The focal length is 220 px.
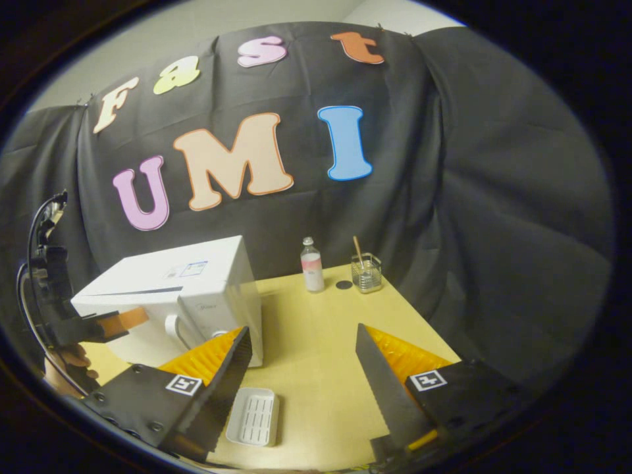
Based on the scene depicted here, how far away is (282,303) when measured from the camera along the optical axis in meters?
0.61

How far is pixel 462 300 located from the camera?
734 millimetres

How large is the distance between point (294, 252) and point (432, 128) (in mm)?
782

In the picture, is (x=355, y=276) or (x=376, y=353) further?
(x=355, y=276)

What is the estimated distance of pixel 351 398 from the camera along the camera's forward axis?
0.875ft

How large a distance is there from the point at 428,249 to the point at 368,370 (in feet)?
2.76

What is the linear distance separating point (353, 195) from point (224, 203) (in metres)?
0.44

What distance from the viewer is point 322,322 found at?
0.51m

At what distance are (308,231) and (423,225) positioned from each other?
0.47 meters

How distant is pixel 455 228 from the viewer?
27.84 inches

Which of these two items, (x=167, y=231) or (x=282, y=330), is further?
(x=167, y=231)

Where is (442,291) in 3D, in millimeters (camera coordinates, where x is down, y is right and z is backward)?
(289, 608, -846)

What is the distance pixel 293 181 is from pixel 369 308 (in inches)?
19.40

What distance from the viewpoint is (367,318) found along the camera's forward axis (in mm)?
496

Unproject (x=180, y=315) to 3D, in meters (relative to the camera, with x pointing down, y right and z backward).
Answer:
(0.143, -0.216, -0.267)

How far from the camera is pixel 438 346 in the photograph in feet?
1.13

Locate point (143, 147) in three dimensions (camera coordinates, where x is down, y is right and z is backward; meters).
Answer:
(-0.385, -0.622, -0.510)

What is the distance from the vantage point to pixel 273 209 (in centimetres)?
67.5

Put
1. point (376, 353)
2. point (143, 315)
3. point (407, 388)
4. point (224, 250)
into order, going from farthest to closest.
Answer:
point (224, 250) → point (143, 315) → point (376, 353) → point (407, 388)

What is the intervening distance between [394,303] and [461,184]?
0.55 metres

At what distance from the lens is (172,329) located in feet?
0.80

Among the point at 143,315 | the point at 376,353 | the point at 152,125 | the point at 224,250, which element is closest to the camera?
the point at 376,353
